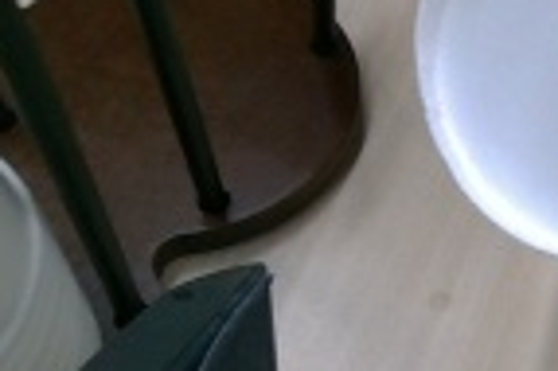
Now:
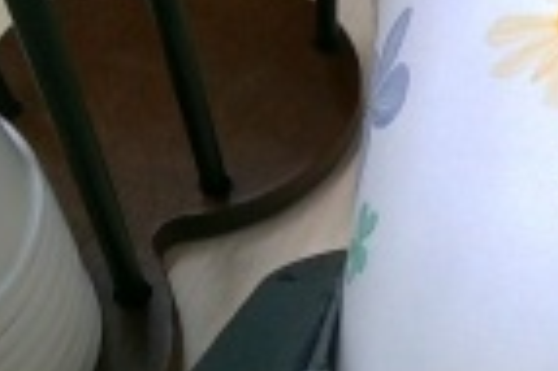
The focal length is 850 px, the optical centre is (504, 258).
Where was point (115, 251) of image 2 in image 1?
[114, 283]
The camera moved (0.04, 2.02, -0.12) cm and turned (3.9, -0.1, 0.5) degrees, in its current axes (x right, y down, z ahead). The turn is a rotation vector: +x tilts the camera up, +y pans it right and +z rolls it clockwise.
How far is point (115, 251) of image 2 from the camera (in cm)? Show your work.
Match in image 1: (114, 283)
Lens distortion: small
Corrected for the turn = (114, 283) rotated by (-3.9, 0.1, -0.5) degrees = (115, 344)
Shift in y = 344 - 251 = 93 px
Pixels from centre = 344 - 258 = 86 px
Depth = (focal length * move down - pixels from centre * move ahead) / shift = (850 * 2.02 - 86 * (-0.12)) / 93 = (1717 - (-10.32)) / 93 = 1727.32 / 93 = 18.6 cm
